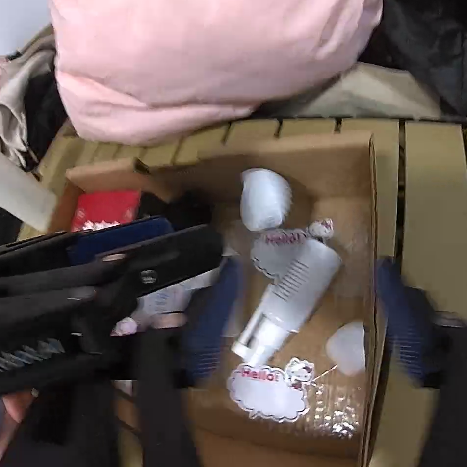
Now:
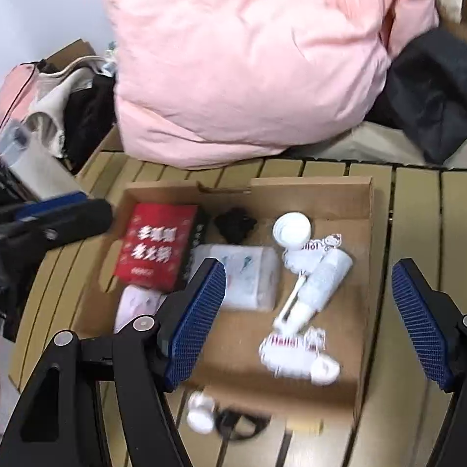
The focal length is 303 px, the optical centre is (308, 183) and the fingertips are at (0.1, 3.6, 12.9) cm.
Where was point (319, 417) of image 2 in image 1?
out of view
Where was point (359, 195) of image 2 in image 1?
[356, 163]
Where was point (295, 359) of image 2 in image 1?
[276, 398]
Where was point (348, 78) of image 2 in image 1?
out of view
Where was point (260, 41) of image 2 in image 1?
out of view
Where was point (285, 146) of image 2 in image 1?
[251, 103]
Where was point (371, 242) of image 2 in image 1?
[376, 229]
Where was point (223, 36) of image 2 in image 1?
out of view
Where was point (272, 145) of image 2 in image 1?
[234, 103]
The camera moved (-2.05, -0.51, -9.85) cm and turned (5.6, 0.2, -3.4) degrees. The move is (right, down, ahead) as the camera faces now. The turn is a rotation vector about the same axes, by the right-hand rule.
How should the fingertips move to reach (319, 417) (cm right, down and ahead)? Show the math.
In image 1: out of view, so can't triangulate
Estimated depth ≈ 17.9 cm
Right of the camera ≈ 0.8 cm
Down from the camera ≈ 17.8 cm
From the fingertips = (right, down, depth) − fingertips = (0.8, 17.8, 17.9) − (0.1, 3.6, 12.9) = (0.7, 14.2, 5.0) cm
Between the fingers? no
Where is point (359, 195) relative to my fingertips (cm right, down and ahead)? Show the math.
In image 1: (356, 163)
Lens distortion: small
Corrected for the turn = (356, 163) rotated by (-5.6, -0.2, 3.4) degrees = (355, 195)
Parallax in x = 355 − 359 = -4 px, too small to triangulate
Estimated depth ≈ 28.9 cm
Right of the camera = (x − centre x) × depth ÷ focal length = (359 − 308) × 28.9 ÷ 303 = 4.9 cm
Down from the camera = (y − centre y) × depth ÷ focal length = (195 − 183) × 28.9 ÷ 303 = 1.1 cm
From the fingertips = (right, down, depth) − fingertips = (4.9, 1.1, 28.9) − (0.1, 3.6, 12.9) = (4.8, -2.5, 16.0) cm
Between the fingers? no
